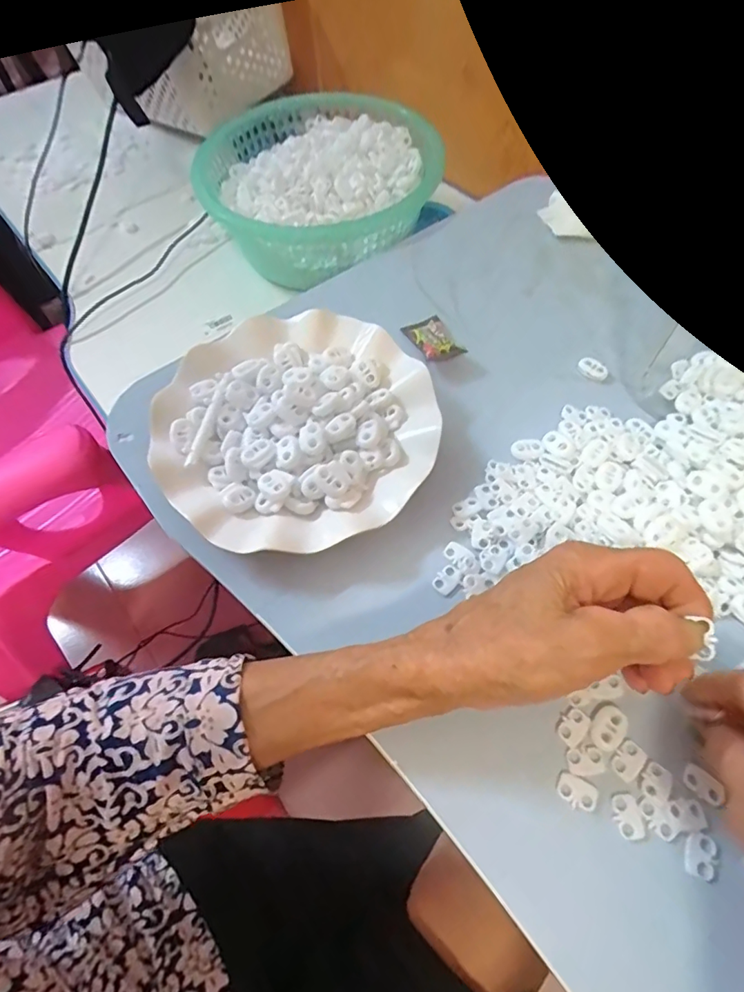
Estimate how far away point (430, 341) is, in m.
0.376
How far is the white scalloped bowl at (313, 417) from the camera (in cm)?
33.3
